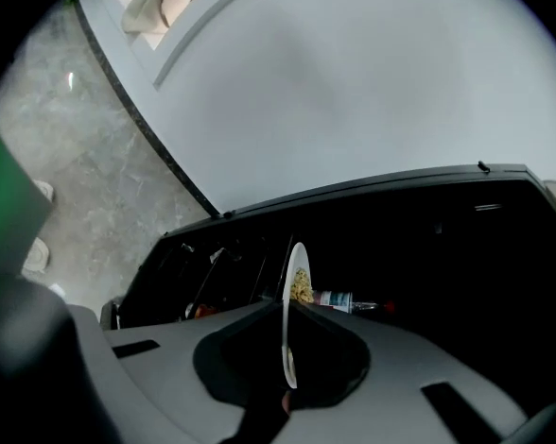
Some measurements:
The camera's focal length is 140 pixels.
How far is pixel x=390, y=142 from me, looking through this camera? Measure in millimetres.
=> 307
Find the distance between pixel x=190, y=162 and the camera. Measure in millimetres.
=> 615
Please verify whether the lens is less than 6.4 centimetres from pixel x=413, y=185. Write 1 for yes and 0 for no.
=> 0
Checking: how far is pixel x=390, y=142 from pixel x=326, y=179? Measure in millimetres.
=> 231
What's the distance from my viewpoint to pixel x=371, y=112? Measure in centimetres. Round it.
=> 28
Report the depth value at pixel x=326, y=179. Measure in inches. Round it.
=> 18
